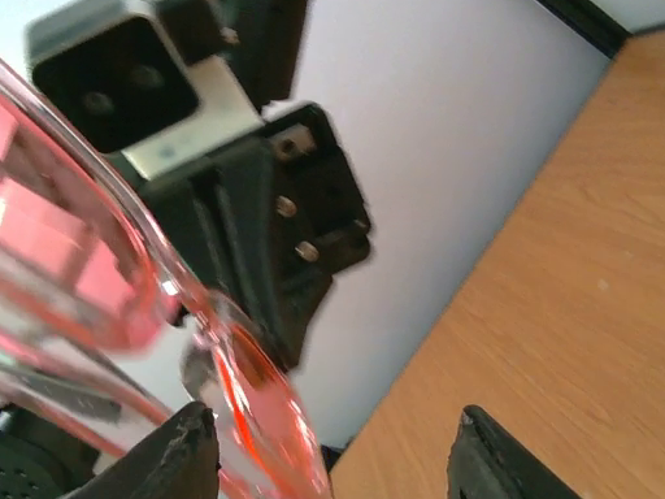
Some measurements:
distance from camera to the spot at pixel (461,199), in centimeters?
73.8 centimeters
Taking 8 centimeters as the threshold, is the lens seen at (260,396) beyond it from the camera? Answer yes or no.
yes
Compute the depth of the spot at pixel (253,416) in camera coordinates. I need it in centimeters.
10.7 centimeters
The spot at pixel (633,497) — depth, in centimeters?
33.5 centimeters
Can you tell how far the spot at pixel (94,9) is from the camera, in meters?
0.150 meters
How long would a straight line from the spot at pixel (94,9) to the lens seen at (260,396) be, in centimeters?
12.4 centimeters
